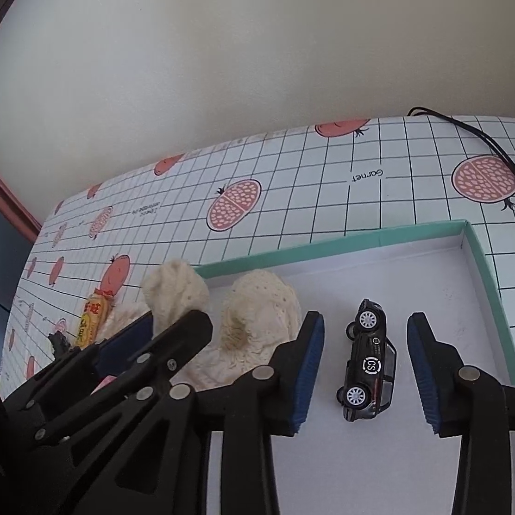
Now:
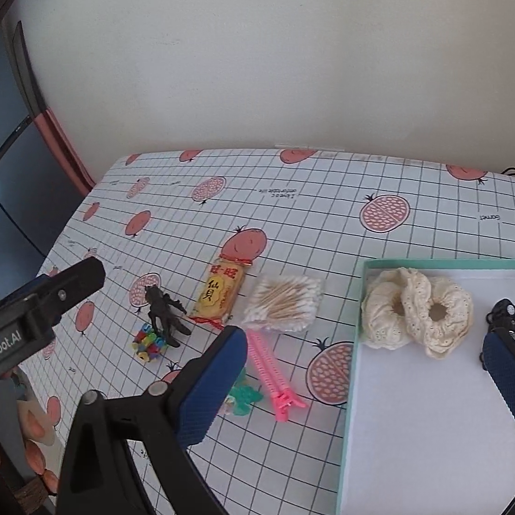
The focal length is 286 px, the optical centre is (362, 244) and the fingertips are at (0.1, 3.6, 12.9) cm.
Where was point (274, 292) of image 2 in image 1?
[115, 325]
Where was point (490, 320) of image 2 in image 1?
[351, 335]
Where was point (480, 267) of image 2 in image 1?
[348, 249]
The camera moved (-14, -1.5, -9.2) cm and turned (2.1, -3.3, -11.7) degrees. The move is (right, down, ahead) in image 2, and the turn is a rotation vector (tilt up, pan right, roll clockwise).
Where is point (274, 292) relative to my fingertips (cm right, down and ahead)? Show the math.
Match in image 1: (115, 325)
Lens distortion: too large to triangulate
Depth: about 28.8 cm
Right of the camera: about -9.3 cm
Down from the camera: about 5.1 cm
Offset = (right, down, depth) - fingertips = (-9.3, 5.1, 28.8) - (0.1, 3.6, 12.9) = (-9.4, 1.5, 15.9) cm
Would closing now pinch that exact spot? no
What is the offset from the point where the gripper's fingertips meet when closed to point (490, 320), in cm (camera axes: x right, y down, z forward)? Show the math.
Match in image 1: (351, 335)
Lens distortion: too large to triangulate
Depth: about 26.4 cm
Right of the camera: about 13.0 cm
Down from the camera: about 7.8 cm
Offset = (right, down, depth) - fingertips = (13.0, 7.8, 26.4) - (0.1, 3.6, 12.9) = (12.9, 4.2, 13.5) cm
Would closing now pinch that exact spot? no
